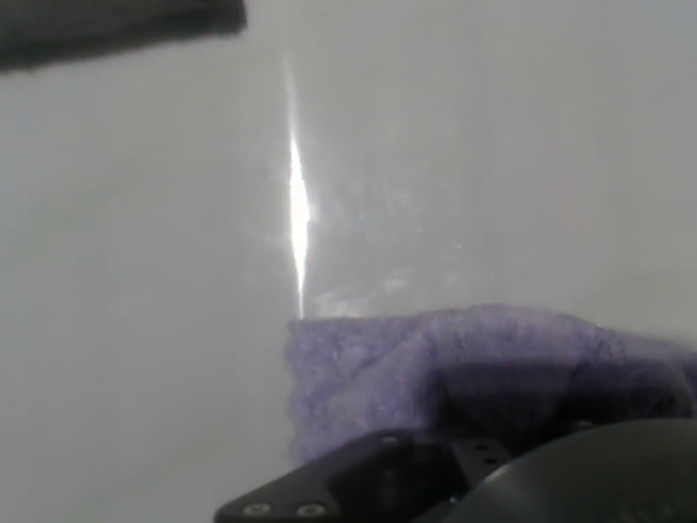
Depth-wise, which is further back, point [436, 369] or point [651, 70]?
From the camera's viewpoint, the farther of point [436, 369] and point [651, 70] is point [651, 70].
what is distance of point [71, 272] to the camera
The z-distance from the camera to point [71, 272] is 0.231 m.
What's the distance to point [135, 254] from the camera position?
The scene depth at point [135, 254] is 0.230 m.
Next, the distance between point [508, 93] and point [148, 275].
The direct distance between point [508, 93] and point [148, 275] works out to 0.139 m.
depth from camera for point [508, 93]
Point [508, 93] is at a depth of 0.226 m.
